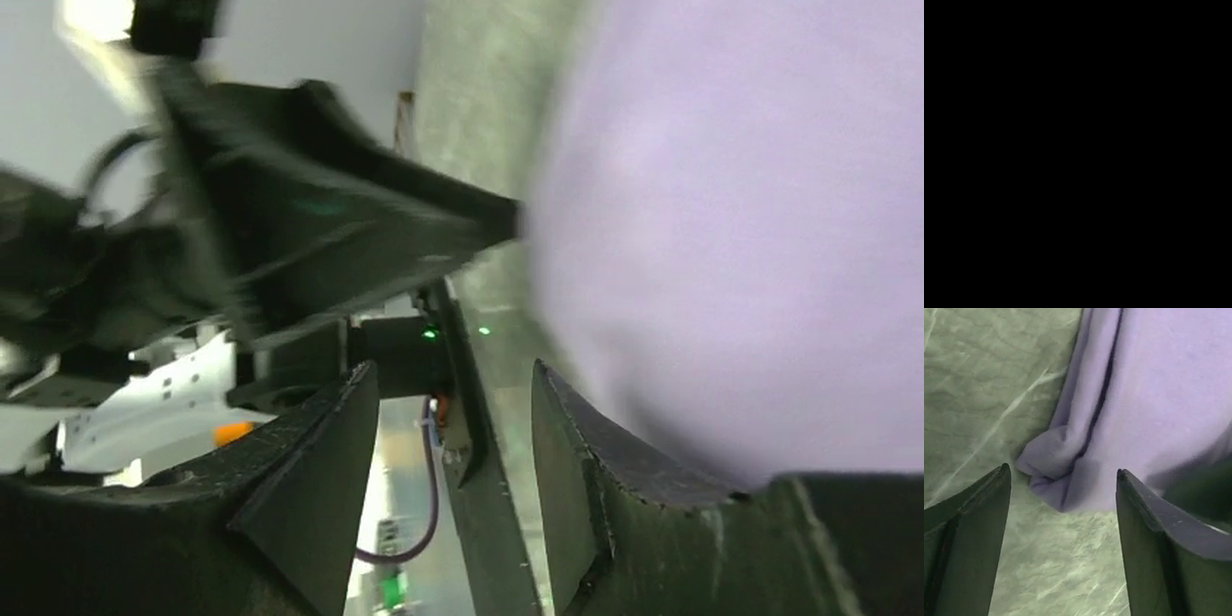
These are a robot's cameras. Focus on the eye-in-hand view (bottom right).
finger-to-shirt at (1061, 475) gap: 3.1 centimeters.
